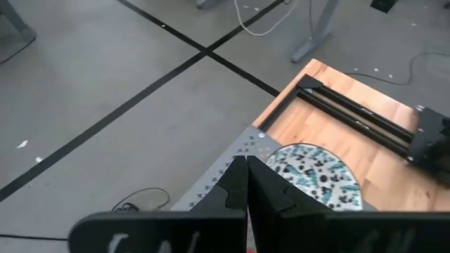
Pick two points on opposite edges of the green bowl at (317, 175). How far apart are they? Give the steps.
Real size: about 10.7 cm
Opposite edges: (282, 147), (362, 203)
Size in pixels = sqrt((362 - 282)^2 + (203 - 147)^2) = 98 px
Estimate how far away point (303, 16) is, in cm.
247.5
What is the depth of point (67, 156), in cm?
138.3
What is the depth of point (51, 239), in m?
1.13
